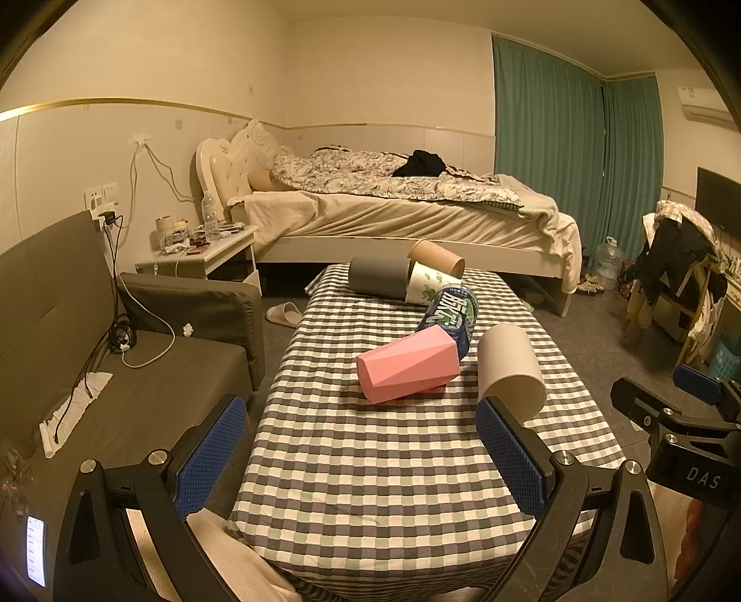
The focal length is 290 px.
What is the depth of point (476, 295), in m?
0.50
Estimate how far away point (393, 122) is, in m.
2.22
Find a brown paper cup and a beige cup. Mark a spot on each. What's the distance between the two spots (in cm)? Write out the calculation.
Brown paper cup: pixel (425, 251), depth: about 49.4 cm
Beige cup: pixel (510, 375), depth: about 22.2 cm
Difference across the image: about 17.0 cm
Depth difference = 49.4 - 22.2 = 27.2 cm
Total distance = sqrt(difference across the image^2 + depth difference^2) = sqrt(17.0^2 + 27.2^2) = 32.1 cm
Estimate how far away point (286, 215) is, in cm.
131.4
